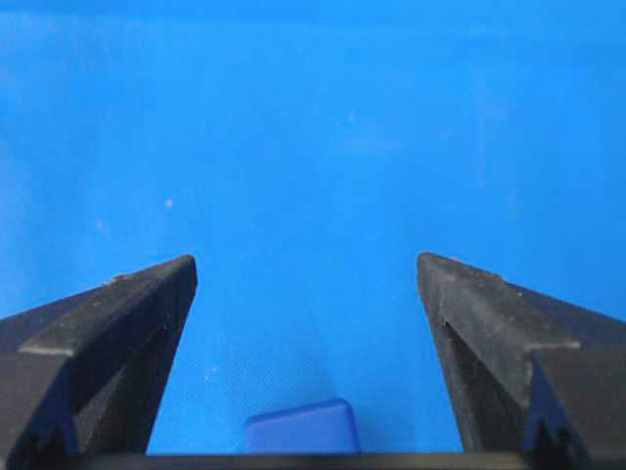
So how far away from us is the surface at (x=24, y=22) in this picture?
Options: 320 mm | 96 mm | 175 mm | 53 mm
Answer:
320 mm
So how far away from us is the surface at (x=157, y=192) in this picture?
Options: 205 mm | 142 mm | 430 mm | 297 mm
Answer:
297 mm
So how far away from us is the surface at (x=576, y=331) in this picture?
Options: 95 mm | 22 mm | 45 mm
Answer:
95 mm
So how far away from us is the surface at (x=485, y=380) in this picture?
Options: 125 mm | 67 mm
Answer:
125 mm
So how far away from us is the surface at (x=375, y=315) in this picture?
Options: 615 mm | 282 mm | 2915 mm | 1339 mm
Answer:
282 mm
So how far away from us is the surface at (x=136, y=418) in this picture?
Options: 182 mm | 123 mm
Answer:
123 mm
